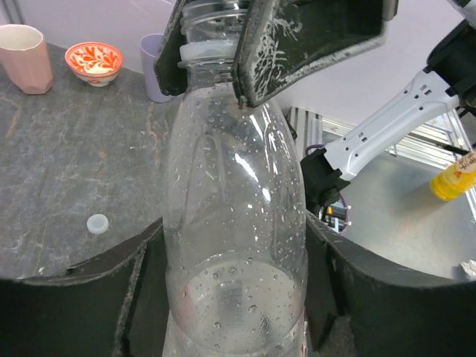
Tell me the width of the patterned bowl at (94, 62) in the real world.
12cm

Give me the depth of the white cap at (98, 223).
48cm

